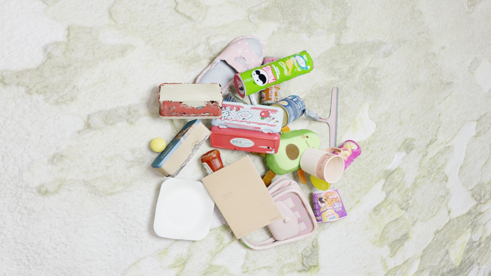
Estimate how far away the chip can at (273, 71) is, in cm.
103.1
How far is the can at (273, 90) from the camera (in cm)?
109.8
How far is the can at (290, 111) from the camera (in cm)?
105.9
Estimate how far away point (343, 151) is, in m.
1.128
